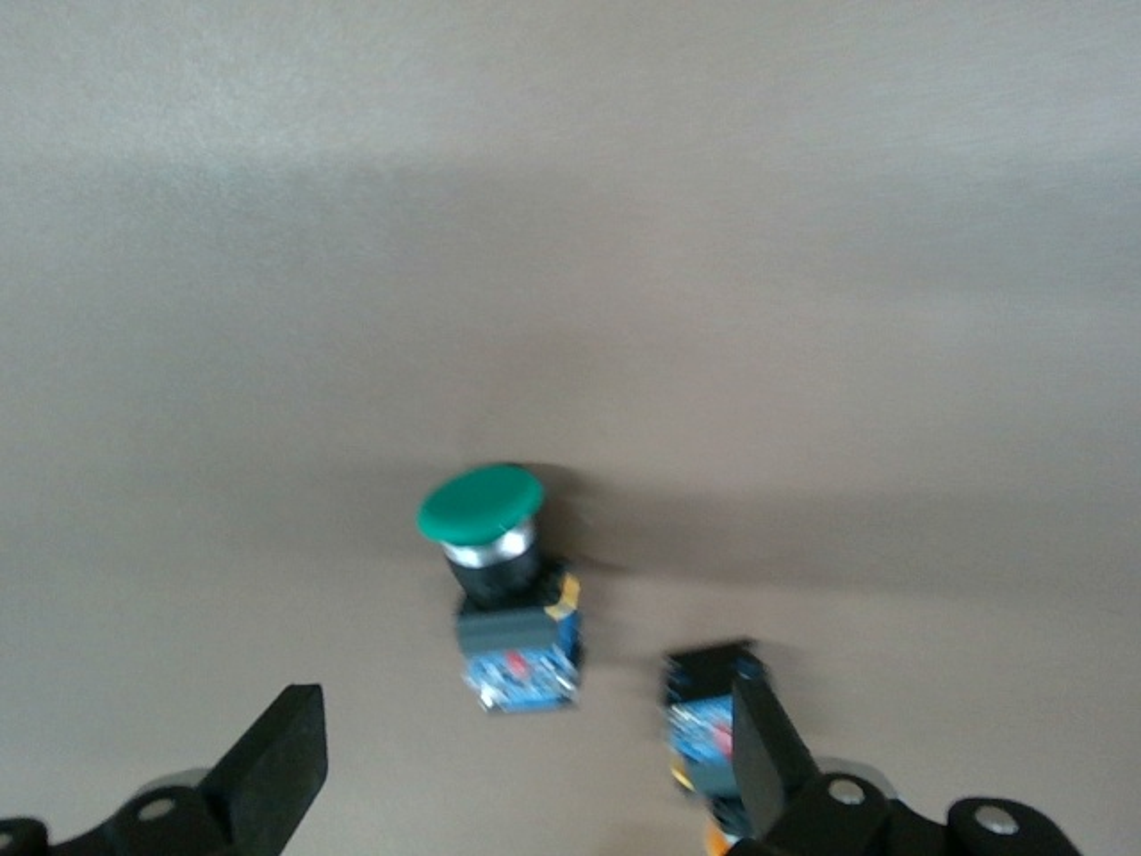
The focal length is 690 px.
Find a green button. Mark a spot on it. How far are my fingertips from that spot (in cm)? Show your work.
Where the fingertips would meet: at (532, 697), depth ≈ 16.4 cm
Green button: at (476, 507), depth ≈ 21.0 cm
Forward = object depth - fingertip depth = 21.0 - 16.4 = 4.6 cm
Right of the fingertips ≈ -2.0 cm
Down from the fingertips ≈ -4.0 cm
Distance = √(forward² + right² + down²) = √(4.6² + (-2.0)² + (-4.0)²) = 6.4 cm
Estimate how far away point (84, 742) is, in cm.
30.5
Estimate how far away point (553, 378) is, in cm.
21.4
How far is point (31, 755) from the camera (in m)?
0.312
